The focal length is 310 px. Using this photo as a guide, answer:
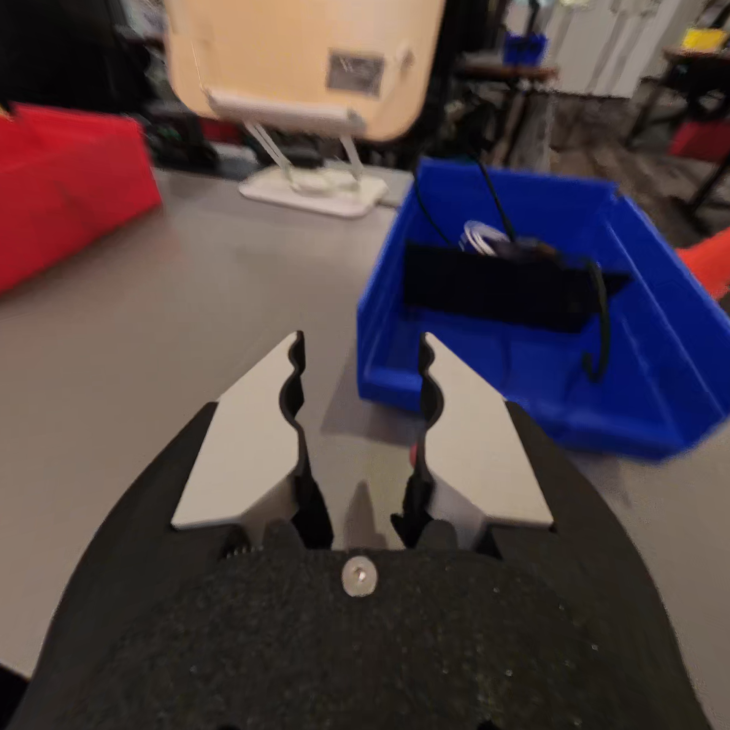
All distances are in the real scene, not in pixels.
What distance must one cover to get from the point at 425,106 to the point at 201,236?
5.070 ft

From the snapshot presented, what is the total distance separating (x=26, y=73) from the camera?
2.665 ft

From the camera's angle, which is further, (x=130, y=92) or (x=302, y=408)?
(x=130, y=92)

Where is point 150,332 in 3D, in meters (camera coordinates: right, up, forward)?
(-0.209, 0.032, 0.298)

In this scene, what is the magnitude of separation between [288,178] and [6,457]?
0.54 meters

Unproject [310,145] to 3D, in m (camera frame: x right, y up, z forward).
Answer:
(-0.130, 0.520, 0.727)

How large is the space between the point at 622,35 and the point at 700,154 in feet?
8.67

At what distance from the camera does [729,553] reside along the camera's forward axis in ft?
0.63

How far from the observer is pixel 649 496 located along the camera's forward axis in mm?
213

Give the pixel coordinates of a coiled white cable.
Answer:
[480,241]

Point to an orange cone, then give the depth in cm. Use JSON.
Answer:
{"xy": [707, 261], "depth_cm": 137.7}

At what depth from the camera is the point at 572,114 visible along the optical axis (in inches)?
160.26

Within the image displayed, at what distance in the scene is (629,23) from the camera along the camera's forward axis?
13.103ft

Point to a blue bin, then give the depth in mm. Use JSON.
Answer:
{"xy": [651, 316], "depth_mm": 230}

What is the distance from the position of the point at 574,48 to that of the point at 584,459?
663.9 cm

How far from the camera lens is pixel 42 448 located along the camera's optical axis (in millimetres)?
219

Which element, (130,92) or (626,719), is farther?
(130,92)

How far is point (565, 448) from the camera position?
0.772 feet

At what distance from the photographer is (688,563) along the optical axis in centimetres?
18.7

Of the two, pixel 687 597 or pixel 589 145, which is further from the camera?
pixel 589 145
